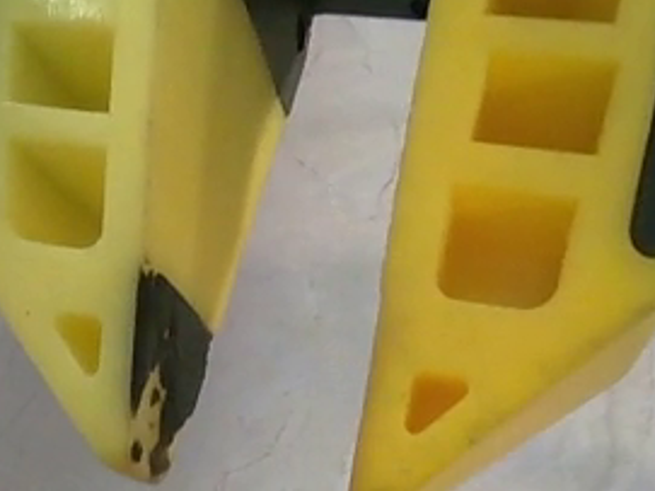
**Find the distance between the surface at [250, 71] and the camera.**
That's 11.8 cm.

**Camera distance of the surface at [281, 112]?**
The surface at [281, 112] sits about 13.5 cm away.

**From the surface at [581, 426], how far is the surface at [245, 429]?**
Roughly 11.3 cm.

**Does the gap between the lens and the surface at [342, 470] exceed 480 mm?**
No.

